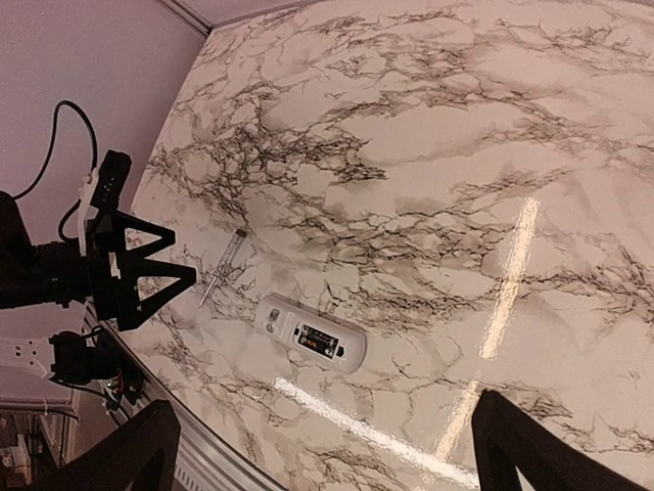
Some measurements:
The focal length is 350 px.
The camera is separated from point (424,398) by 30.4 cm.
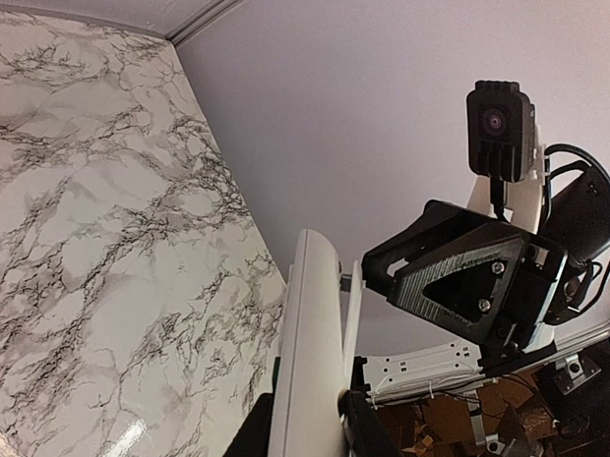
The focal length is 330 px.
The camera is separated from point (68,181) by 32.1 cm.
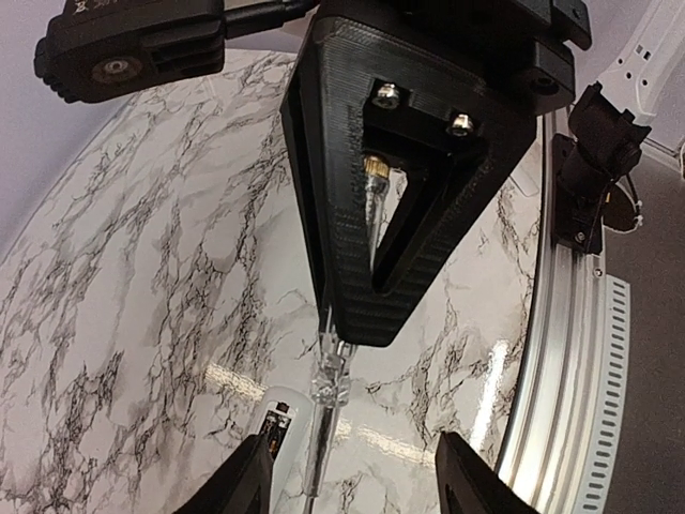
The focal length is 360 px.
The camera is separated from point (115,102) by 53.6 cm.
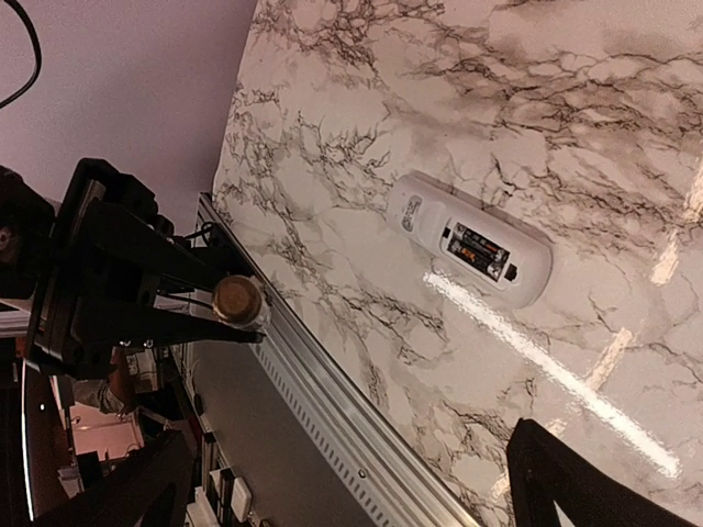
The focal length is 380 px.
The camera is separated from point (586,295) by 19.7 cm.
